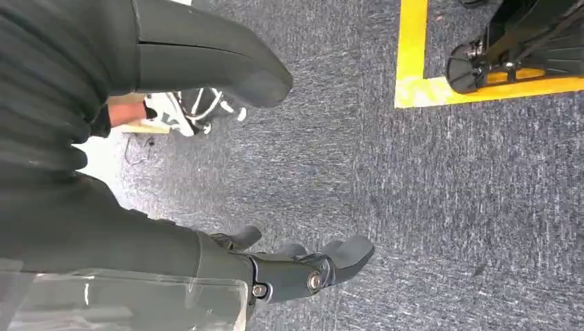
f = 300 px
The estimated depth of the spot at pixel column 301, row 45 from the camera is 33.7 inches.
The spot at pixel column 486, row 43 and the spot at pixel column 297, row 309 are 27.4 inches apart.
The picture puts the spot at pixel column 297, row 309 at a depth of 29.9 inches.
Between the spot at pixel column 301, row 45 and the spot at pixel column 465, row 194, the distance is 23.0 inches.
